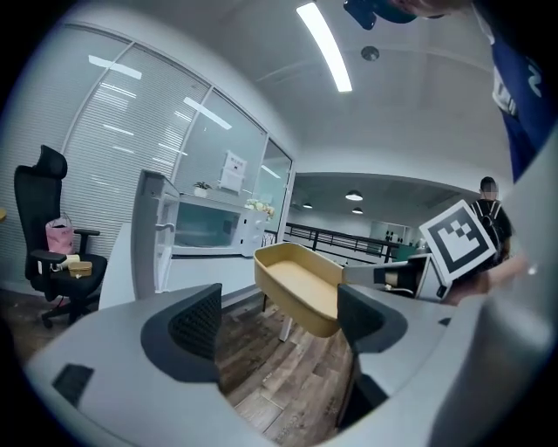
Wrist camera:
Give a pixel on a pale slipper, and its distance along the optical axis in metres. No pale slipper visible.
i need the depth for the container at pixel (301, 284) 0.21 meters.
